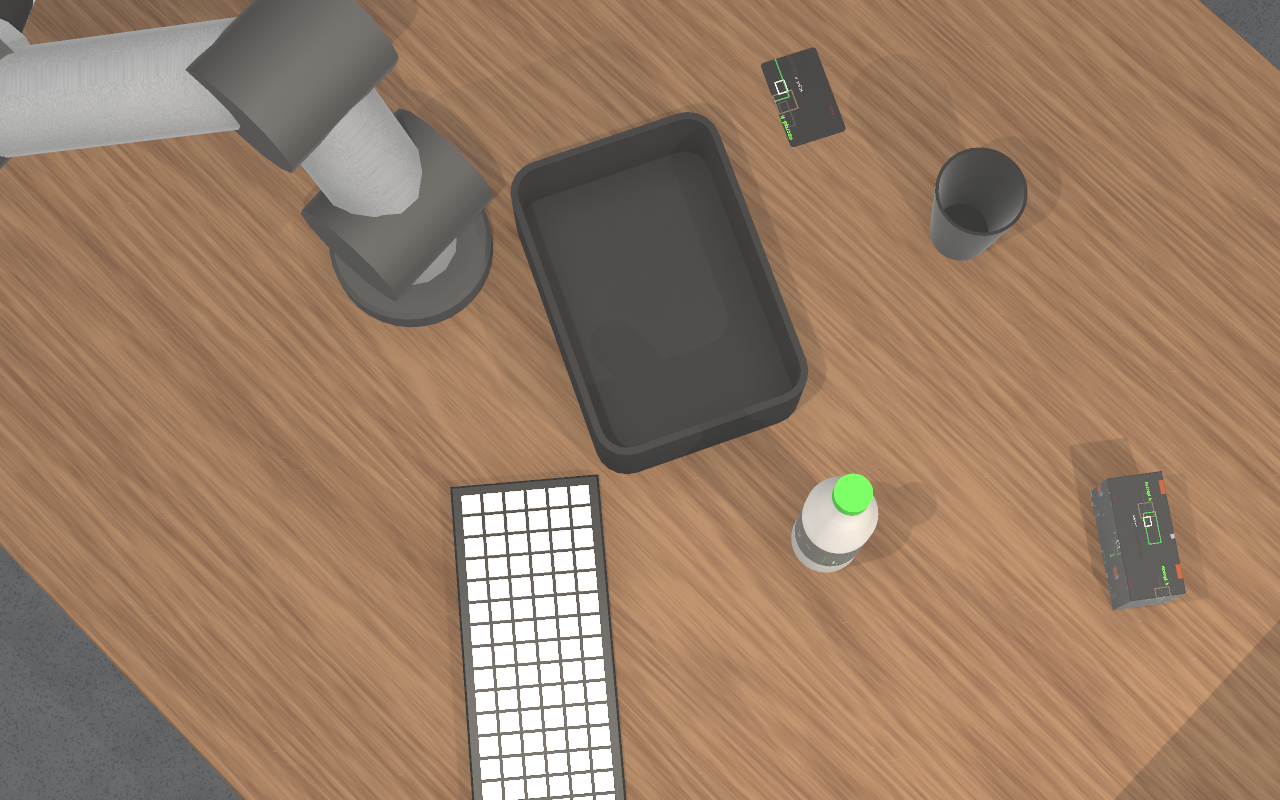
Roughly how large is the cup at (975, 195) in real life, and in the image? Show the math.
Physical size ≈ 10.0 cm
Edges: (931, 236), (1014, 162)
Size in the image = √((1014 - 931)² + (236 - 162)²) = 111 px
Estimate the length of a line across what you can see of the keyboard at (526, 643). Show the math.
Physical size ≈ 12.9 cm
Edges: (462, 649), (611, 636)
Size in the image = √((611 - 462)² + (649 - 636)²) = 150 px
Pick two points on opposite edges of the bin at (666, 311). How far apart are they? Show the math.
Physical size ≈ 28.3 cm
Edges: (605, 138), (714, 444)
Size in the image = √((714 - 605)² + (444 - 138)²) = 325 px
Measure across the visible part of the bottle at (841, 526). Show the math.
Physical size ≈ 5.8 cm
Edges: (806, 499), (864, 543)
Size in the image = √((864 - 806)² + (543 - 499)²) = 73 px
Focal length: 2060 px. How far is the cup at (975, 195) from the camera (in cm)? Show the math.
Depth = focal length × physical size / size in the image = 2060 × 10.0 / 111 = 185.6 cm
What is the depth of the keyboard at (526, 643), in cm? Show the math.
Depth = focal length × physical size / size in the image = 2060 × 12.9 / 150 = 177.2 cm
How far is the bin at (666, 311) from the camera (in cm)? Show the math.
Depth = focal length × physical size / size in the image = 2060 × 28.3 / 325 = 179.4 cm
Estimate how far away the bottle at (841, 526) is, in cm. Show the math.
Depth = focal length × physical size / size in the image = 2060 × 5.8 / 73 = 163.7 cm
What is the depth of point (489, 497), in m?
1.790
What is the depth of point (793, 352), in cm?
175.8
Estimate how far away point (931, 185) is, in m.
1.872
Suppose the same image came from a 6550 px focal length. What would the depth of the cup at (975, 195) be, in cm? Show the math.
Depth = focal length × physical size / size in the image = 6550 × 10.0 / 111 = 590.1 cm
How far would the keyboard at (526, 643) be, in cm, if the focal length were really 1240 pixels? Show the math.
Depth = focal length × physical size / size in the image = 1240 × 12.9 / 150 = 106.6 cm
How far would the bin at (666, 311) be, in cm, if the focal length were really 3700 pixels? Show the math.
Depth = focal length × physical size / size in the image = 3700 × 28.3 / 325 = 322.2 cm
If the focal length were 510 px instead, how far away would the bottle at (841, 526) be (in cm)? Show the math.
Depth = focal length × physical size / size in the image = 510 × 5.8 / 73 = 40.5 cm
